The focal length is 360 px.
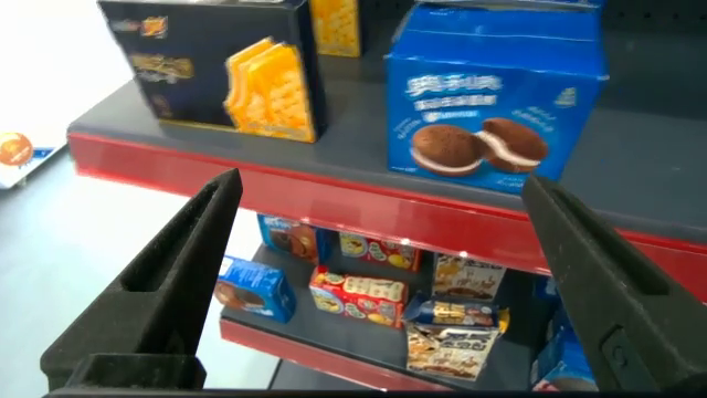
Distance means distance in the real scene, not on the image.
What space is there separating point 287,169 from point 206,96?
97 mm

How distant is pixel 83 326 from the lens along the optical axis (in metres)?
0.07

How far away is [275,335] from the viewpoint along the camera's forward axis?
0.62 metres

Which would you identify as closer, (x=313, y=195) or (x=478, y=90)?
(x=478, y=90)

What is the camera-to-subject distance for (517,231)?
0.835 feet

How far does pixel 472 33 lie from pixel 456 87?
0.132 feet

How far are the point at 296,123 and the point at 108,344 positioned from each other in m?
0.25

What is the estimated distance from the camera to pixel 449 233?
27.1 cm

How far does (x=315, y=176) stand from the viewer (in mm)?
288

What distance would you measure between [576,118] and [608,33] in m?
0.26

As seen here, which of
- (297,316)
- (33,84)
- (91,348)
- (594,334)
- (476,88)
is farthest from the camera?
(33,84)

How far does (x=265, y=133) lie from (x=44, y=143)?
5.782 feet

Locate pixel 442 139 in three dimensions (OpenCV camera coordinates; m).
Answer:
(0.061, -0.044, 0.250)

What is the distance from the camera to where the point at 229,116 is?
31.3 cm

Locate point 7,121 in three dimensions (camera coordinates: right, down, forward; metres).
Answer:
(-1.377, -0.328, 1.411)

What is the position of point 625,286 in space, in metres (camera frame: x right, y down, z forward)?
(0.061, 0.019, 0.080)

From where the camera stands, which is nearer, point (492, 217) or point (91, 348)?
point (91, 348)

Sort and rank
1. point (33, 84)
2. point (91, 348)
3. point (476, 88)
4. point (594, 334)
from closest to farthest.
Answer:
point (91, 348)
point (594, 334)
point (476, 88)
point (33, 84)

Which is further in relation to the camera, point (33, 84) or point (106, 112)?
point (33, 84)

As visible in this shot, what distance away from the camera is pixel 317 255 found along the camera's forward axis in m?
0.68

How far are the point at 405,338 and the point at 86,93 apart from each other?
190.6cm

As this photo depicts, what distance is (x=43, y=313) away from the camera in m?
1.18

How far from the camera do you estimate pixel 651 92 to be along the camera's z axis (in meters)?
0.32
